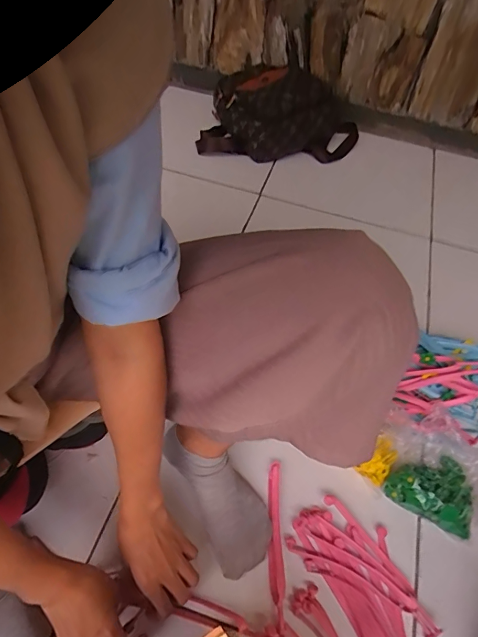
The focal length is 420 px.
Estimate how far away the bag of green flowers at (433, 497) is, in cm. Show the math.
Edges: (383, 484), (470, 533)
True size ≈ 14.0 cm
Size in pixels = √((470 - 383)² + (533 - 484)²) = 100 px
Distance = focal length · true size / size in pixels = 420 · 14.0 / 100 = 58.8 cm
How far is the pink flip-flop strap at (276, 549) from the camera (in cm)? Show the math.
Edges: (272, 462), (281, 636)
True size ≈ 22.9 cm
Size in pixels = √((281 - 272)² + (636 - 462)²) = 174 px
Distance = focal length · true size / size in pixels = 420 · 22.9 / 174 = 55.3 cm
